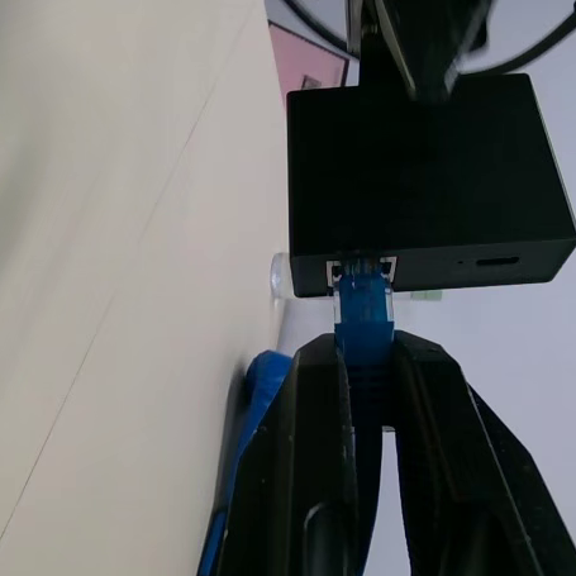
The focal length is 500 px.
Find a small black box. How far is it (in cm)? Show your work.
Pixel: (450, 189)
Opposite edges: (289, 193), (559, 176)
Size in pixels = sqrt((559 - 289)^2 + (193 - 176)^2) = 271 px
True size ≈ 5.6 cm
Distance from the camera = focal length * true size / size in pixels = 500 * 5.6 / 271 = 10.3 cm
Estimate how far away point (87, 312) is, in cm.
24.7
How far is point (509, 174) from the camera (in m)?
0.10
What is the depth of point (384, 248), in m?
0.10
